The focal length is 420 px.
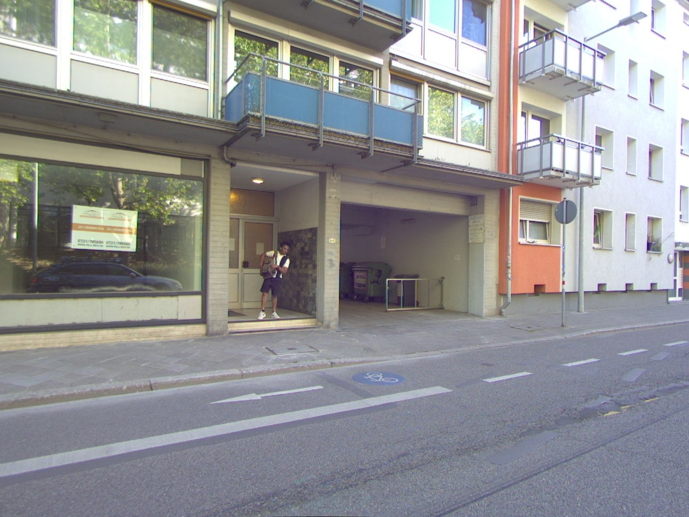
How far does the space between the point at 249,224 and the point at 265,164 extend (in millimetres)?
2538

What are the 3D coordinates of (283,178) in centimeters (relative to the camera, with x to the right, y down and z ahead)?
(-148, -187, 1024)

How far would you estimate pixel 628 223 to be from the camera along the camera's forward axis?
16.7 meters

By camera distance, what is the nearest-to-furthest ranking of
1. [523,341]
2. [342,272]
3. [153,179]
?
[153,179] → [523,341] → [342,272]

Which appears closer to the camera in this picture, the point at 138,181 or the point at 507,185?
the point at 138,181

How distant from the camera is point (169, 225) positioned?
11.1 meters

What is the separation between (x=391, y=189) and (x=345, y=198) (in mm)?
1515

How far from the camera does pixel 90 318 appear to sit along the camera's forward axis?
7.01 m

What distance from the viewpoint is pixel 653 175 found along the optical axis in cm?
1795

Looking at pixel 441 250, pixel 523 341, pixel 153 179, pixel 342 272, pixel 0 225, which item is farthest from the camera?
pixel 342 272

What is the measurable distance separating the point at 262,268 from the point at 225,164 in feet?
7.19

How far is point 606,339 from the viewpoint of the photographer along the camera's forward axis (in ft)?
30.7

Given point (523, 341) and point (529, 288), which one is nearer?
point (523, 341)

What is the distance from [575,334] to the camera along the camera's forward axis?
10259 millimetres

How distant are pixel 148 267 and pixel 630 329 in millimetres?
14379

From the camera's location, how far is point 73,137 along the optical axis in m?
6.90

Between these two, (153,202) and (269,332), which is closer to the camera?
(269,332)

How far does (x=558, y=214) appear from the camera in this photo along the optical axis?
37.2ft

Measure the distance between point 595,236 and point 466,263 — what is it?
648cm

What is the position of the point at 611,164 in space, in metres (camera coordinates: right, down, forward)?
(9.64, -3.27, 15.89)

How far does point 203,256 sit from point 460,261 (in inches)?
318

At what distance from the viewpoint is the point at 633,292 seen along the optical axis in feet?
56.2

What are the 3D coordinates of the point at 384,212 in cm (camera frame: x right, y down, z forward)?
(150, -168, 1624)
